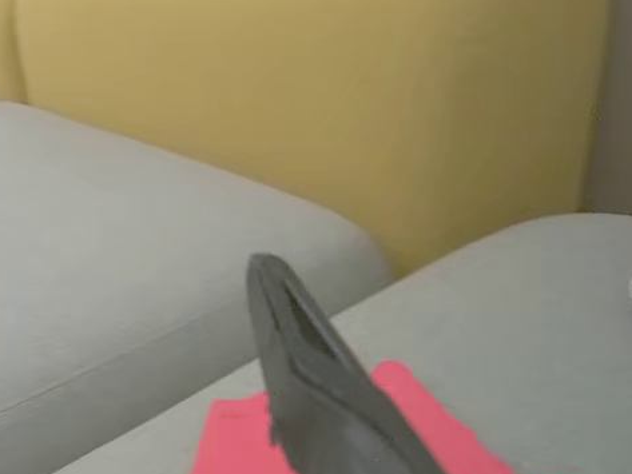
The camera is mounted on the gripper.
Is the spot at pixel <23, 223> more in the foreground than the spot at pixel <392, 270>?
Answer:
yes
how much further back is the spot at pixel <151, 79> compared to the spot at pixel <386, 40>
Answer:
Around 0.315 m deeper.
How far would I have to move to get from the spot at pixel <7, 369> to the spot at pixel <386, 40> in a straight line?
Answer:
I'd say 0.522 m.
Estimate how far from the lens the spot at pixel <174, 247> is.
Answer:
About 0.651 m from the camera.
